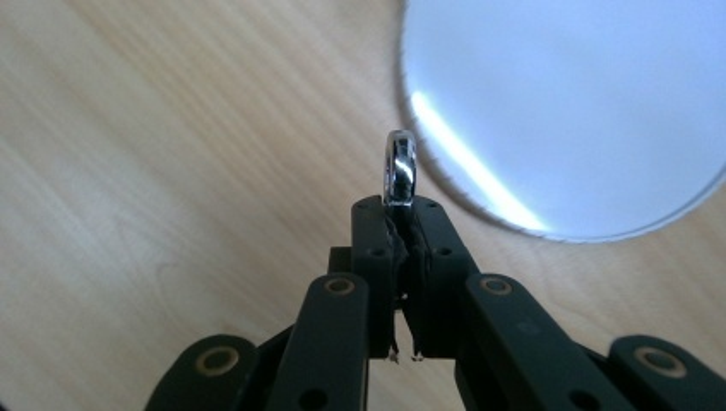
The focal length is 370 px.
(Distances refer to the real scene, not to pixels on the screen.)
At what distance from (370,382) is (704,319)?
17.1cm

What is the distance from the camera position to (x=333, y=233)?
179 mm

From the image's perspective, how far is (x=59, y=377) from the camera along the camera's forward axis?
0.177m

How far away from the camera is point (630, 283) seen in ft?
0.605

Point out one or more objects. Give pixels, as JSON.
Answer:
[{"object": "small silver ring", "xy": [398, 172]}]

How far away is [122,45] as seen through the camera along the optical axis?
0.173 m

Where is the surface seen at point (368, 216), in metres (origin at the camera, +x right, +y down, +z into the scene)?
(0.002, 0.003, 0.101)

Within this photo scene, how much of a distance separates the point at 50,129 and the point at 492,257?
21.9 cm

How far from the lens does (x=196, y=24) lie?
17.4cm

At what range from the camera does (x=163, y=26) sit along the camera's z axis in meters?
0.173

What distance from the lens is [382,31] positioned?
0.176 m

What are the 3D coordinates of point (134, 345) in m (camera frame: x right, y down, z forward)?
(-0.109, 0.067, 0.177)

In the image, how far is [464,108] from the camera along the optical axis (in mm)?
167

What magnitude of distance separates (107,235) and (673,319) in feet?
0.924

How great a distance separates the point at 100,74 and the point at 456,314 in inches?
7.52
